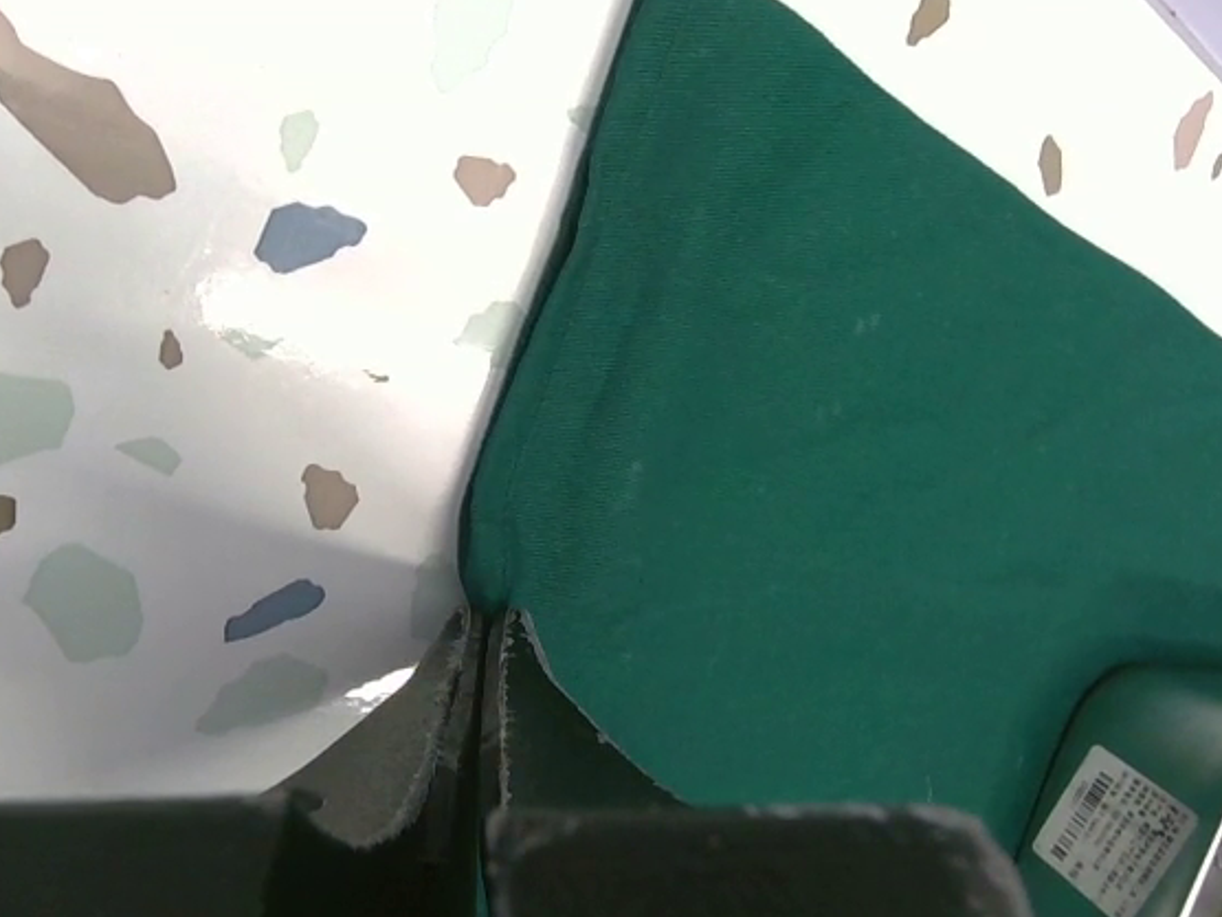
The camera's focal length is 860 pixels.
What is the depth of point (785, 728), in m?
0.195
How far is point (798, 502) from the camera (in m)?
0.179
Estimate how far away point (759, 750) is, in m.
0.193
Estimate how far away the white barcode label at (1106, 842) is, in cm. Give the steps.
Actual span ≈ 3.8 cm
Endpoints: (1075, 888), (1150, 779)
Apparent span = √((1150 - 1075)² + (888 - 779)²) = 132 px
Depth = focal length · actual span / apparent span = 860 · 3.8 / 132 = 24.8 cm
